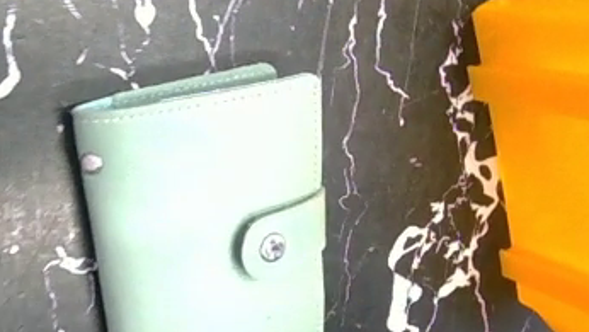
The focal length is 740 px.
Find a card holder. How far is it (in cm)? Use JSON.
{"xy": [198, 148], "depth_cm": 22.3}
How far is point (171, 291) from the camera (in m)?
0.24
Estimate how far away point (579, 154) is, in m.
0.27
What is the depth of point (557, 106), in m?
0.26
